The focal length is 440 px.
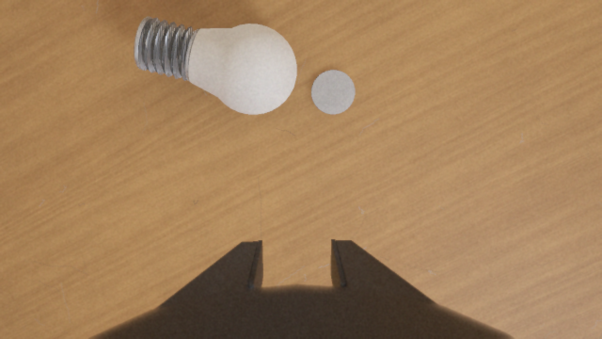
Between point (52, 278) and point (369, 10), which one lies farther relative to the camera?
point (52, 278)

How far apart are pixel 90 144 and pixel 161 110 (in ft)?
0.145

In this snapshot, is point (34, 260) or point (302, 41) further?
point (34, 260)

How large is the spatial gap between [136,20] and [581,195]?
0.260 m

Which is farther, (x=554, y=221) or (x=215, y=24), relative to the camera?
(x=554, y=221)

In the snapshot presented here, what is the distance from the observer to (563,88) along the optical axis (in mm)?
233

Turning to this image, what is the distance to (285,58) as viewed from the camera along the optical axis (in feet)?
0.650

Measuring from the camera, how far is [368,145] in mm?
240

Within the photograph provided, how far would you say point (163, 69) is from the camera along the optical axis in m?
0.204

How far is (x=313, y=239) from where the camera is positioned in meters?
0.252

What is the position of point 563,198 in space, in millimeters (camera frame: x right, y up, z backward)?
(148, -16, -246)

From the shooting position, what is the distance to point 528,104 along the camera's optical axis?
235 millimetres

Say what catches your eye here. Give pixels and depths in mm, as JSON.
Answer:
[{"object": "coin", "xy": [333, 91], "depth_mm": 232}, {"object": "bulb", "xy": [221, 61], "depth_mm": 194}]

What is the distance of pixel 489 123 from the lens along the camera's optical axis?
0.238m

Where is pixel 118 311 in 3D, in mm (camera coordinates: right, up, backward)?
(-110, -85, -262)

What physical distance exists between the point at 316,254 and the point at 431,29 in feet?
0.453

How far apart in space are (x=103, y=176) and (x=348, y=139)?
0.138 meters

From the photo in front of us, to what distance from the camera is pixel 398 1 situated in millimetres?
225
